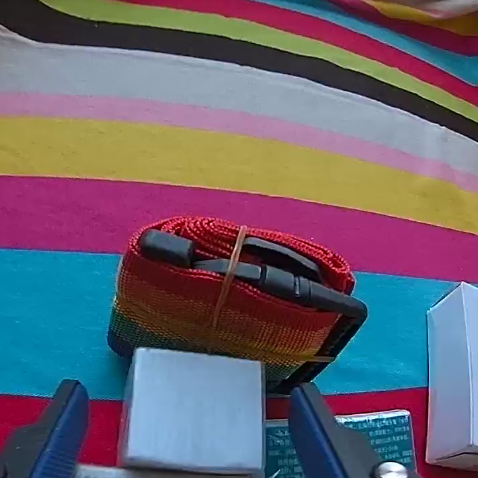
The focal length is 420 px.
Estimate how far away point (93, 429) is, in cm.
14.0
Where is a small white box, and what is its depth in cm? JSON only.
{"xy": [194, 411], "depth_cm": 11.0}
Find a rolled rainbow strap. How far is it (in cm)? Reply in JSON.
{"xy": [234, 300], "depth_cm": 11.8}
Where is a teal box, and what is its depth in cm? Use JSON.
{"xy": [388, 438], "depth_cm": 13.1}
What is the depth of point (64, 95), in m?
0.22
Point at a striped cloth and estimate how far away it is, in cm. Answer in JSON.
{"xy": [60, 138], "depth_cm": 20.0}
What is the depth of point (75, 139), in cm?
20.1
